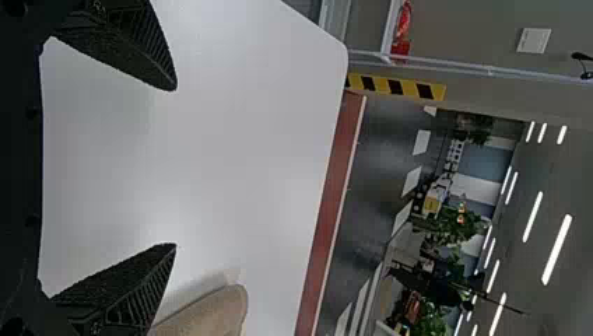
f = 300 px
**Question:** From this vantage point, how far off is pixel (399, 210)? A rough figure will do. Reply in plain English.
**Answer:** Roughly 6.5 meters.

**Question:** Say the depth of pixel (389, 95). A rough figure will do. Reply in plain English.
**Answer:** 2.2 meters from the camera.

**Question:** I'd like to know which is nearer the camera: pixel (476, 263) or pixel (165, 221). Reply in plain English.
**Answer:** It looks like pixel (165, 221) is nearer.

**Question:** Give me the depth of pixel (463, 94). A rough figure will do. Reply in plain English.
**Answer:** About 1.8 meters.

